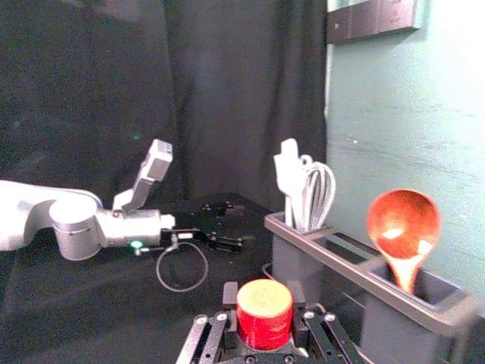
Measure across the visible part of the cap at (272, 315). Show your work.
Real size: about 2.8 cm
Edges: (236, 315), (292, 315)
Apparent size = 292 - 236 = 56 px
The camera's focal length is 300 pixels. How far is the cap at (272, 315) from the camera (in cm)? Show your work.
Depth = focal length * real size / apparent size = 300 * 2.8 / 56 = 15.0 cm
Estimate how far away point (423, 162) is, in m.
0.763
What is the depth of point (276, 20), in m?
0.880
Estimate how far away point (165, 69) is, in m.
0.779
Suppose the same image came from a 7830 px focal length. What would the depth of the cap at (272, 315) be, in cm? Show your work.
Depth = focal length * real size / apparent size = 7830 * 2.8 / 56 = 391.5 cm
